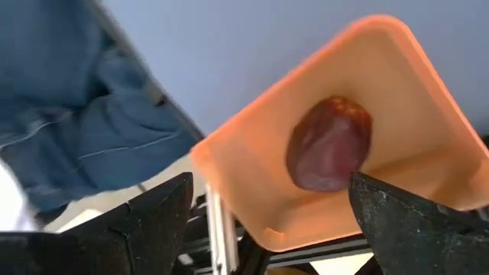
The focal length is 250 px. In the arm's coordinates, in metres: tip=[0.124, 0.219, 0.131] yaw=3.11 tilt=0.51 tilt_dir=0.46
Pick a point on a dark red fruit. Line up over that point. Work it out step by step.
Dark red fruit: pixel (330, 143)
Where the gripper would land: (325, 85)
Offset right in the image ≈ 0.017 m
Offset up in the image ≈ -0.025 m
Image right, in the arm's axes = (cos(yaw), sin(yaw)) = (cos(3.11), sin(3.11)) = (-1.000, 0.032)
Image up, in the arm's axes = (-sin(yaw), cos(yaw)) = (-0.032, -1.000)
Move = offset right * image right + offset up * image up = 0.017 * (-1.000, 0.032) + (-0.025) * (-0.032, -1.000) = (-0.016, 0.026) m
New position = tip + move = (0.124, 0.219) + (-0.016, 0.026) = (0.108, 0.245) m
Distance to move = sqrt((-0.016)^2 + 0.026^2) = 0.031 m
Lined up before moving (within 0.02 m)? 0.031 >= 0.02, so no
